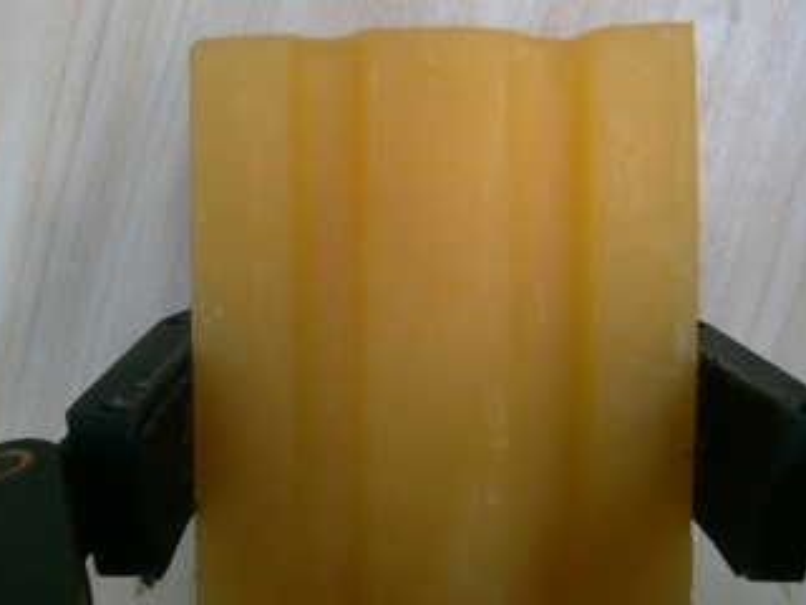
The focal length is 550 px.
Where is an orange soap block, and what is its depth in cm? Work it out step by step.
Position in the image: (447, 170)
Edge pixels: (195, 315), (696, 315)
Apparent size = 696 - 195 = 501 px
Actual size ~ 6.6 cm
Depth = focal length * actual size / apparent size = 550 * 6.6 / 501 = 7.2 cm
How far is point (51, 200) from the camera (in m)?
0.111
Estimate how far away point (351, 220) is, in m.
0.069
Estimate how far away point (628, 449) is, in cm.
7.1
